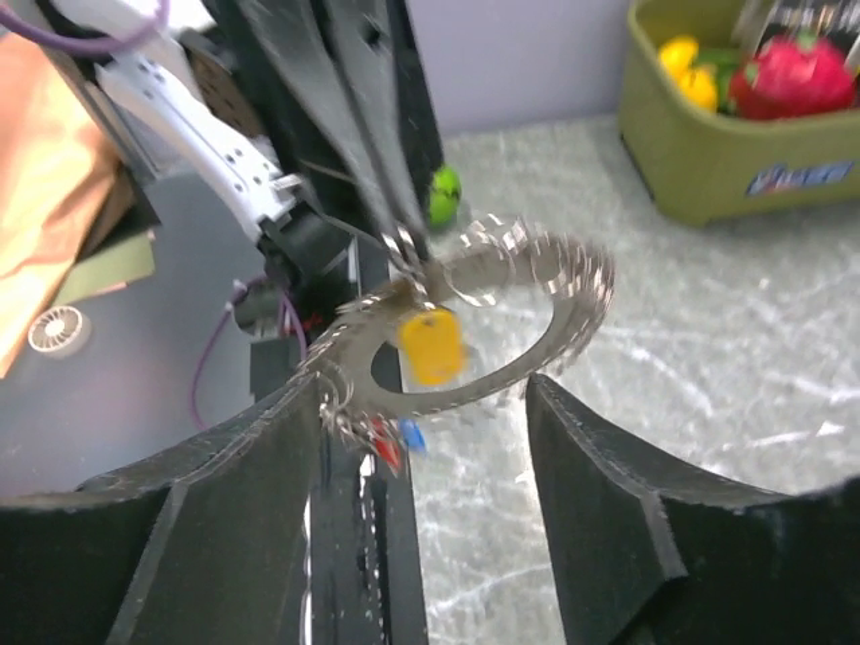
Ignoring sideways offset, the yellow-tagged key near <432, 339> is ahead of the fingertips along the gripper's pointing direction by 3.1 centimetres.
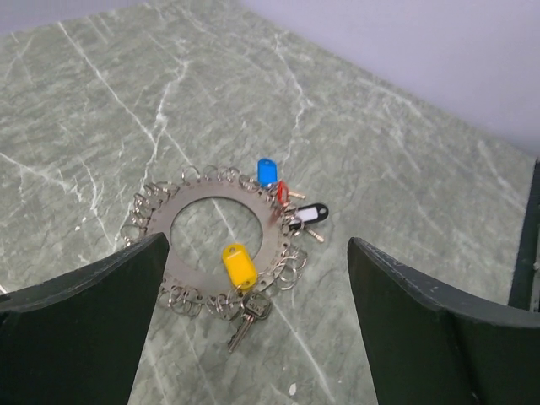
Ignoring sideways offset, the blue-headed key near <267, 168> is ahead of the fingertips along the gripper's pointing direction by 19.1 centimetres.
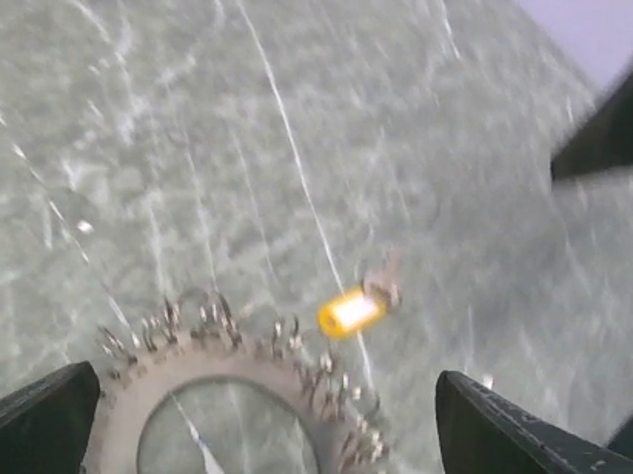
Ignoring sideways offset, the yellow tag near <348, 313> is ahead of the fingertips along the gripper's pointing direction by 13.6 centimetres.
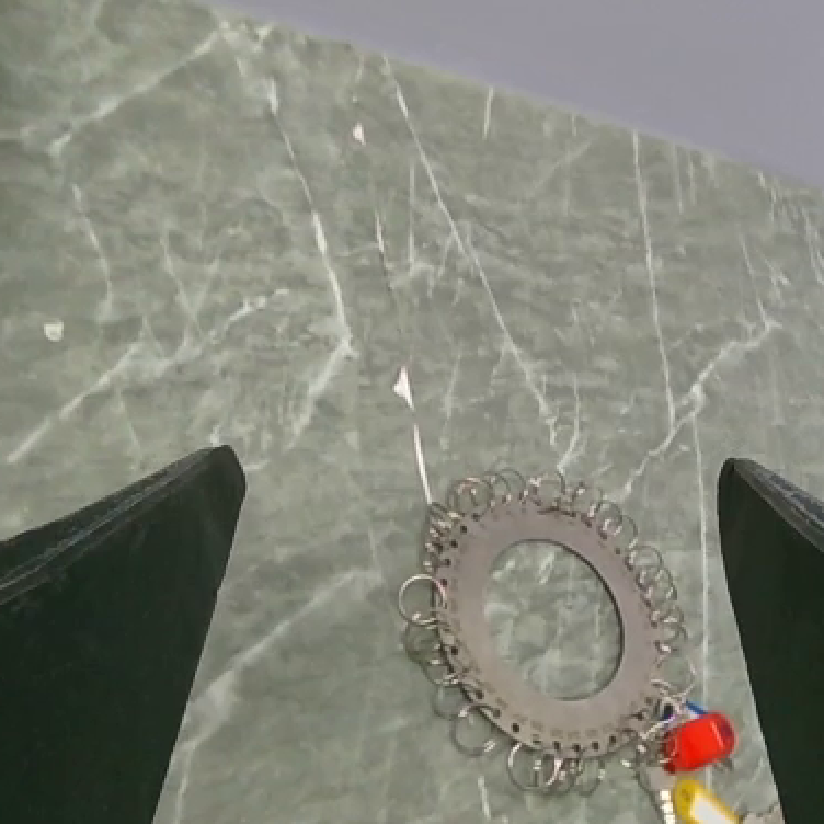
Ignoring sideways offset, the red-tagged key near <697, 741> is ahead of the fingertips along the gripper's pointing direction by 5.3 centimetres.
